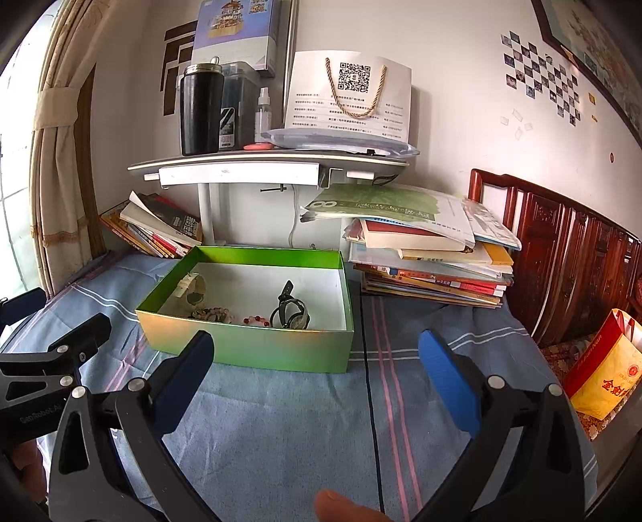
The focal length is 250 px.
From where this photo was taken, how far away is pixel x=464, y=407?
Options: 6.3 centimeters | 12.9 centimeters | 3.1 centimeters
Answer: 6.3 centimeters
How much larger is the depth of pixel x=327, y=141 than that of pixel x=414, y=389?
Options: 7.6 centimeters | 3.6 centimeters
Answer: 7.6 centimeters
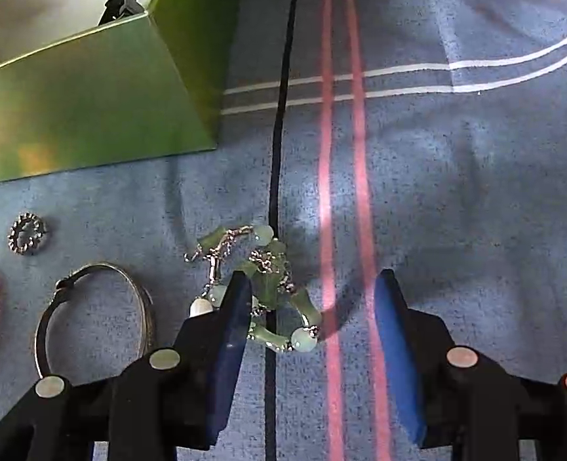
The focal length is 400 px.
From where this photo was taken, how far away is pixel x=312, y=94?
Options: 4.8 centimeters | 2.5 centimeters | 17.7 centimeters | 9.2 centimeters
Answer: 17.7 centimeters
How much larger is the depth of pixel x=149, y=230 than that of pixel x=356, y=265?
Options: 2.6 centimeters | 4.0 centimeters
Answer: 2.6 centimeters
